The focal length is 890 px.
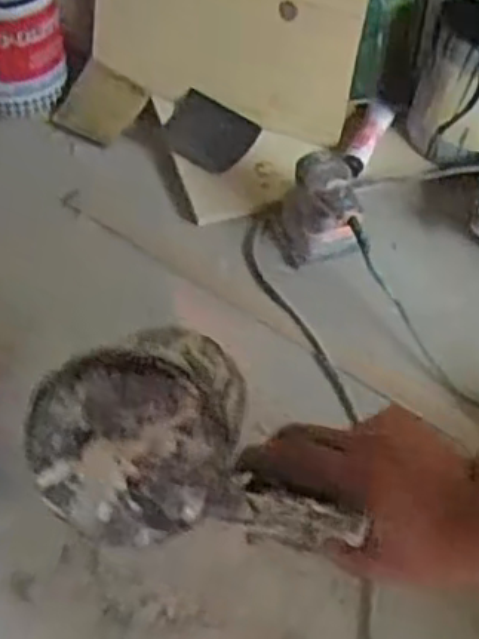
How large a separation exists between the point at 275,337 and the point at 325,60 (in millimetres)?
424

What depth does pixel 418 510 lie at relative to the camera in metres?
0.462

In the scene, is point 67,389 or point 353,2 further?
point 353,2

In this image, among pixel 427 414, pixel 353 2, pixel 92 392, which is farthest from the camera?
pixel 353 2

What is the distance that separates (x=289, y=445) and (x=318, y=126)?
0.947m

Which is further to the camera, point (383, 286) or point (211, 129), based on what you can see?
point (211, 129)

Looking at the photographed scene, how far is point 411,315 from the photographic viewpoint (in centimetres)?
112.7

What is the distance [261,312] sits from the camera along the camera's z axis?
3.730 ft

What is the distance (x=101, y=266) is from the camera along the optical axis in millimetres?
1207

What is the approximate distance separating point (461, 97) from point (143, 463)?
1005 mm

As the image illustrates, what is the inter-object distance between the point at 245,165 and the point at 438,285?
0.327 metres

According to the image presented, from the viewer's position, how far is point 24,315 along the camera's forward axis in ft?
3.761

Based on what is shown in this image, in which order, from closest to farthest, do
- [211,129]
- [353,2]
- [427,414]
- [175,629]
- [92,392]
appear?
1. [92,392]
2. [175,629]
3. [427,414]
4. [353,2]
5. [211,129]

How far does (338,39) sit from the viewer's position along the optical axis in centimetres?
122.0

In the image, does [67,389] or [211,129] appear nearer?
[67,389]

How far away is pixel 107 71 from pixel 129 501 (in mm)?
1125

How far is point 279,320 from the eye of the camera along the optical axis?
44.50 inches

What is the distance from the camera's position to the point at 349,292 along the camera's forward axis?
114.2cm

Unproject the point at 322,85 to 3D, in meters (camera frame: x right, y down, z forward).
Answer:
(0.123, -0.344, 1.293)

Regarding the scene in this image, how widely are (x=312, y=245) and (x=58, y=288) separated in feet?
1.106

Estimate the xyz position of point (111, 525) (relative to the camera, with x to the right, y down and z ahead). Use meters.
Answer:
(-0.050, 0.081, 0.355)

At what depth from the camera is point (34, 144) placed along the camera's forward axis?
52.38 inches

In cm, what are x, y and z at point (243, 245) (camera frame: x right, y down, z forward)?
(0.7, -10.1, 120.1)
